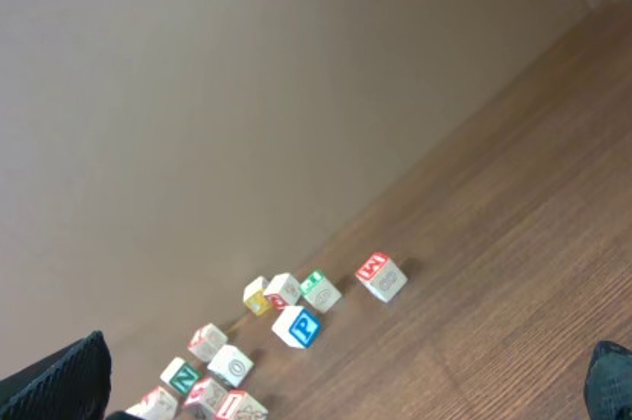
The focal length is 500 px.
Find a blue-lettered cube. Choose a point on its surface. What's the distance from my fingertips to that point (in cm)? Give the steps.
Where the fingertips would meet: pixel (347, 363), depth ≈ 9.5 cm
Blue-lettered cube: pixel (297, 326), depth ≈ 48.9 cm
Ahead = object depth - fingertip depth = 48.9 - 9.5 = 39.4 cm
Right of the fingertips ≈ -5.0 cm
Down from the fingertips ≈ 10.8 cm
Distance = √(ahead² + right² + down²) = √(39.4² + (-5.0)² + 10.8²) = 41.2 cm
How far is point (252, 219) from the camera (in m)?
0.62
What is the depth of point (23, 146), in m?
0.53
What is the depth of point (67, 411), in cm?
8.1
